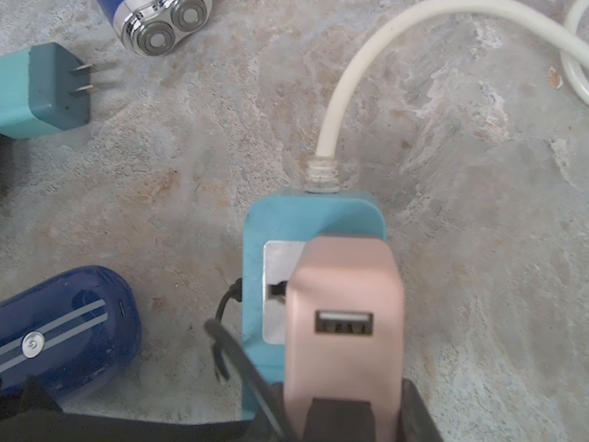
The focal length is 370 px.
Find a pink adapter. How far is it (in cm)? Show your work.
Pixel: (340, 322)
Edge pixels: (285, 344), (402, 347)
Apparent span = sqrt((402 - 285)**2 + (347 - 344)**2) = 117 px
True span ~ 2.6 cm
Distance from the camera = focal length * true span / apparent span = 370 * 2.6 / 117 = 8.2 cm
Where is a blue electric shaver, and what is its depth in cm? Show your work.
Pixel: (64, 339)
Edge pixels: (33, 286), (84, 392)
Apparent span = sqrt((84 - 33)**2 + (392 - 286)**2) = 118 px
True span ~ 5.3 cm
Distance from the camera = focal length * true span / apparent span = 370 * 5.3 / 118 = 16.6 cm
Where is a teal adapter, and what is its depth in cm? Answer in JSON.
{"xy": [30, 92], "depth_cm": 20.4}
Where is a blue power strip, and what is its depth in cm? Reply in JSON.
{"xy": [313, 214], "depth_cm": 12.7}
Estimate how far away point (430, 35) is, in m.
0.217
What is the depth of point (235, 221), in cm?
20.5
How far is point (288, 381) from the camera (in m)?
0.083
